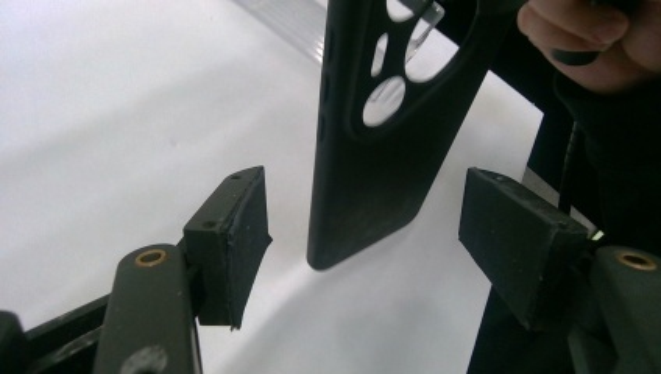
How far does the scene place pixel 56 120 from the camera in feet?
0.671

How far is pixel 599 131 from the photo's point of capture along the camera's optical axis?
21.9 cm

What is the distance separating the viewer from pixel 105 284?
17.0cm

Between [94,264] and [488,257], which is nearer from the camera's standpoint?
[488,257]

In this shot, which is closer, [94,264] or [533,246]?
[533,246]

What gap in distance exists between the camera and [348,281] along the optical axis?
222mm

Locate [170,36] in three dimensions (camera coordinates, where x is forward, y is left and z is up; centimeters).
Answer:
(27.6, 13.0, 12.3)

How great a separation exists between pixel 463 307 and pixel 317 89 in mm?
218

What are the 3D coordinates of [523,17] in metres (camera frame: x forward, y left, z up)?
(0.183, -0.106, 0.092)

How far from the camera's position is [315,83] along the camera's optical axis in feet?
1.028

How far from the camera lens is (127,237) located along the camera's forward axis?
18.5 centimetres

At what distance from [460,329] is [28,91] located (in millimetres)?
322

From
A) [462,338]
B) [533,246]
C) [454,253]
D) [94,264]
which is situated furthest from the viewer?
[454,253]

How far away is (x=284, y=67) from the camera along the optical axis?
0.308 meters

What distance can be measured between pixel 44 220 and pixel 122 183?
4.1 cm

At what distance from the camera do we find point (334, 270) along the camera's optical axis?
222 millimetres

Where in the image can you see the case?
(374, 156)
